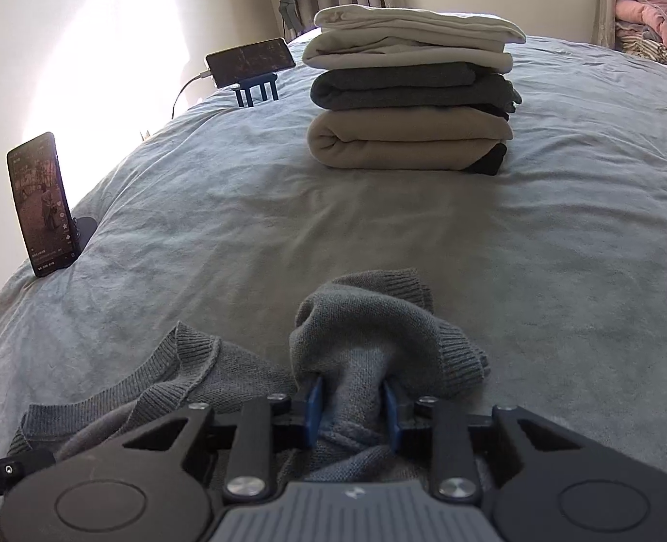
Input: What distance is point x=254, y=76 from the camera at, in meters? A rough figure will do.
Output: Looks like 0.58 m.
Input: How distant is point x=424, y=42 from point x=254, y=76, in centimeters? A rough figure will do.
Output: Close to 42 cm.
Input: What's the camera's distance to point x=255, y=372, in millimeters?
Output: I'd say 163 mm.
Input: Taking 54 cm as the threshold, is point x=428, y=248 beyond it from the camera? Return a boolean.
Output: False
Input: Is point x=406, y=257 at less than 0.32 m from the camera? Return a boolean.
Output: True
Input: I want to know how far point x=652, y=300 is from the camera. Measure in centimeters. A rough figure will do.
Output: Approximately 17 cm.
